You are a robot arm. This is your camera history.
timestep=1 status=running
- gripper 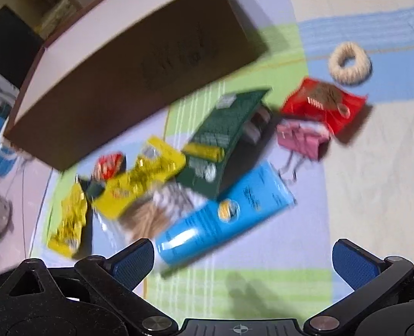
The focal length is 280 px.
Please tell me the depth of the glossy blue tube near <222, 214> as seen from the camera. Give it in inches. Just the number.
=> 9.1
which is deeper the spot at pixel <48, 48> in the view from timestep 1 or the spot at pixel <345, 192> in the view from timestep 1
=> spot at pixel <48, 48> in the view from timestep 1
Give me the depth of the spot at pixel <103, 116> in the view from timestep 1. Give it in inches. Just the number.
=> 12.5
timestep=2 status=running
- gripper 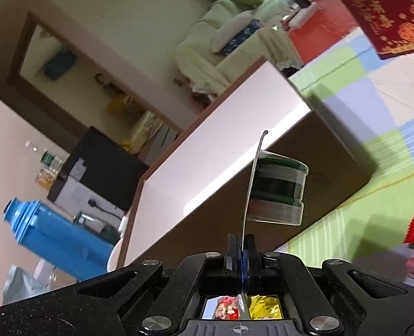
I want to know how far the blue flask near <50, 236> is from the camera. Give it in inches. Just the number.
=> 22.3
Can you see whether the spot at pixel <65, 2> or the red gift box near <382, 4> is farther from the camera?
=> spot at pixel <65, 2>
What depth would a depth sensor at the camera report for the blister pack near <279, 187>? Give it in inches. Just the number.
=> 4.8
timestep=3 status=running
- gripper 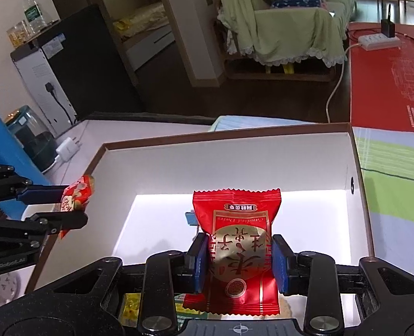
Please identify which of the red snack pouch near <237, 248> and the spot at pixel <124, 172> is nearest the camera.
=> red snack pouch near <237, 248>
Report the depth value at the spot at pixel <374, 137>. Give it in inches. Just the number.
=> 16.3
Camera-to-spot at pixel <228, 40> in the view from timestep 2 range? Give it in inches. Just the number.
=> 85.1
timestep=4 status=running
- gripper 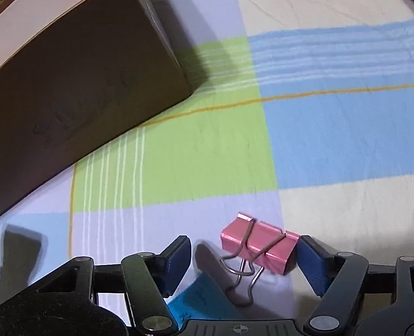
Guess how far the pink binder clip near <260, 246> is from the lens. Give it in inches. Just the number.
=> 5.9
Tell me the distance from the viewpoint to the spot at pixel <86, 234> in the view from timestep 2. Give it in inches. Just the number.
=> 25.8
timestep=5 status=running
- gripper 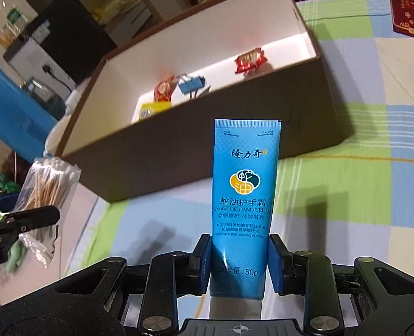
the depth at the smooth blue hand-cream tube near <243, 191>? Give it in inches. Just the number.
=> 5.3
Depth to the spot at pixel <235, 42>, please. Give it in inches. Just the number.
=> 17.5
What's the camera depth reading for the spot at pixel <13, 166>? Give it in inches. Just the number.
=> 25.7
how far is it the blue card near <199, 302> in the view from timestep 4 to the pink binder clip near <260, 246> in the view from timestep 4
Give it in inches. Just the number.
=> 2.1
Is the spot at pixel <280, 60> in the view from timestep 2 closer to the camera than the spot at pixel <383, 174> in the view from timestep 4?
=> No
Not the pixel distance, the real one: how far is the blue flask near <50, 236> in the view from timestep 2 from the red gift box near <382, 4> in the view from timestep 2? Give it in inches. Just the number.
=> 29.7
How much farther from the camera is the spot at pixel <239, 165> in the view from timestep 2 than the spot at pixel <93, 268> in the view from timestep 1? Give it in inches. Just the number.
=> 17.4
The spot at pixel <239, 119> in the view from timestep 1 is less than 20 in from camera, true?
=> Yes
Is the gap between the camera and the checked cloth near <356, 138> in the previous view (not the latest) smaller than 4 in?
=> No
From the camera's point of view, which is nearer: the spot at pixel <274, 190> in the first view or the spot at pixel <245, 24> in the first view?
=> spot at pixel <274, 190> in the first view
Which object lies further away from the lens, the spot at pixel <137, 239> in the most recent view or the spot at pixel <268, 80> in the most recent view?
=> spot at pixel <137, 239> in the most recent view
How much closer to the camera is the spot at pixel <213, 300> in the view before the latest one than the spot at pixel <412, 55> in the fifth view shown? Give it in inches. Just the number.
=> 5.1
